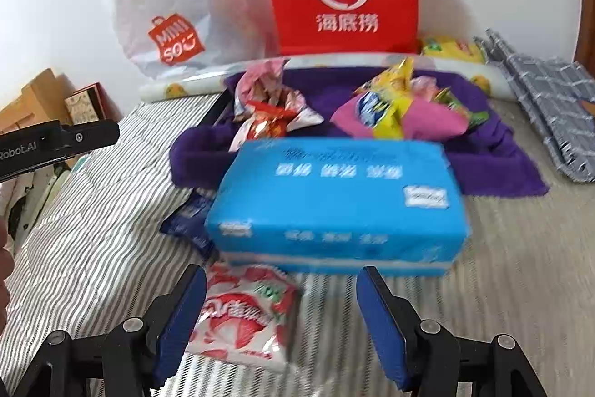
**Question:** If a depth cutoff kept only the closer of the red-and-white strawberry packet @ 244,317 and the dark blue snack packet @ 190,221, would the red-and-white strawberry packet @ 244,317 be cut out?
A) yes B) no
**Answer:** B

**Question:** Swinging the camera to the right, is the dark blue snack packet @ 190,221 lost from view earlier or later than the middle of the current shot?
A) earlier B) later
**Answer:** A

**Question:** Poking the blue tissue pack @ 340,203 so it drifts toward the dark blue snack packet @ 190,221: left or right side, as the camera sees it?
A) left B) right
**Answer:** B

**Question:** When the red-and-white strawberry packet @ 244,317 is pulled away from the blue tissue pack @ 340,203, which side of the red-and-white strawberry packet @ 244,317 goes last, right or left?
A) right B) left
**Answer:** A

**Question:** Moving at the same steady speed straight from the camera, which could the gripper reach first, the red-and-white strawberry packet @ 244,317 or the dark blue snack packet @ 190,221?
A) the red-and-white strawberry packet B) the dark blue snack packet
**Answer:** A

